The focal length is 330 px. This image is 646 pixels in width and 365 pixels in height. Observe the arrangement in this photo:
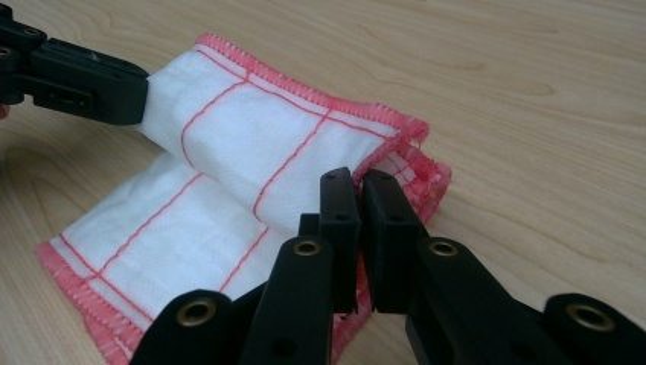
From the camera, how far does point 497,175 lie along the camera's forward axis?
0.527 ft

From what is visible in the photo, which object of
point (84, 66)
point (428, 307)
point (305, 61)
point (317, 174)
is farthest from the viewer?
point (305, 61)

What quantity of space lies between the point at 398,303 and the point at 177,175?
0.419 feet

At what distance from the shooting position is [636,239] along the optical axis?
13.6cm

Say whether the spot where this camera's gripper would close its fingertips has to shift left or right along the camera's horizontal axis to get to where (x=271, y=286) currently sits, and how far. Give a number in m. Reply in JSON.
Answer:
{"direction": "left", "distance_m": 0.018}

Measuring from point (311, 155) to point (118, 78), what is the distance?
93 mm

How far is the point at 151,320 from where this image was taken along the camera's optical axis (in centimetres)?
11.2

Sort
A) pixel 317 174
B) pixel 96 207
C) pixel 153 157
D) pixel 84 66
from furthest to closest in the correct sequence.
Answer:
pixel 153 157
pixel 96 207
pixel 84 66
pixel 317 174

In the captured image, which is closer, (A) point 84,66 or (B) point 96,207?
(A) point 84,66

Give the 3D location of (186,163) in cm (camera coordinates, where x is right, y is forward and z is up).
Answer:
(-6.3, 15.3, 0.9)

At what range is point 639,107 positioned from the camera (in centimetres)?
17.8

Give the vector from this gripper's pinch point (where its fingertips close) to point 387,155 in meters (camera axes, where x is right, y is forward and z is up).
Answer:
(0.013, 0.001, 0.016)

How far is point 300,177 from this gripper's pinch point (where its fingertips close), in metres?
0.02

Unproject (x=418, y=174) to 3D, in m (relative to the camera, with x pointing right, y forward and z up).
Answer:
(0.032, 0.111, 0.003)

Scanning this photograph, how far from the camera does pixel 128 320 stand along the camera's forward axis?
0.368 ft

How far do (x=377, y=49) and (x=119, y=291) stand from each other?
0.21 meters

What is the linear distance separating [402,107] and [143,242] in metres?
0.15

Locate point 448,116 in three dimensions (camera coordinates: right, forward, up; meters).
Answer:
(0.071, 0.187, 0.037)

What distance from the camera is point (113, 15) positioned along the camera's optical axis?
30.3cm

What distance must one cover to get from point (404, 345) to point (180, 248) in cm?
9.5

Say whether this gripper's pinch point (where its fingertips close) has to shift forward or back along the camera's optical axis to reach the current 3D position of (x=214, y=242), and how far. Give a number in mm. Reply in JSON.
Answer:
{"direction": "forward", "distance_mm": 25}

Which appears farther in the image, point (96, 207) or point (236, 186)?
point (96, 207)

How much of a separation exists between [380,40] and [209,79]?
13.5cm

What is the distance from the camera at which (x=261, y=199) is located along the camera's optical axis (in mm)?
120

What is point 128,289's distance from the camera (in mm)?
122

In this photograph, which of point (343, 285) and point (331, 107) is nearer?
point (343, 285)

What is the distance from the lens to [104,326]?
112mm
